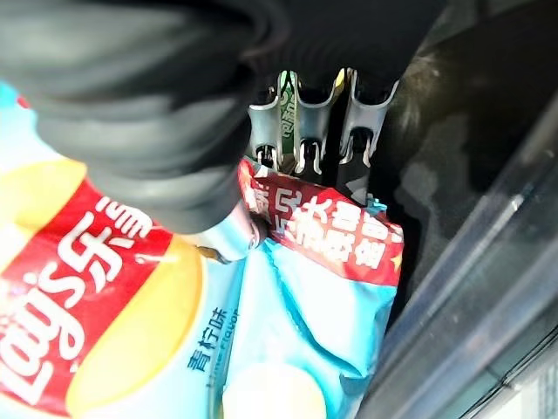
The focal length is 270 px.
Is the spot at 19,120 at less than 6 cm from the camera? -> no
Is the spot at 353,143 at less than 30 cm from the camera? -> yes
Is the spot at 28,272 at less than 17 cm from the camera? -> yes
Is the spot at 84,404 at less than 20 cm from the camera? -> yes
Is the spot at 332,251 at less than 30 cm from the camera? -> yes
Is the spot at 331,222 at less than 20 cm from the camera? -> yes
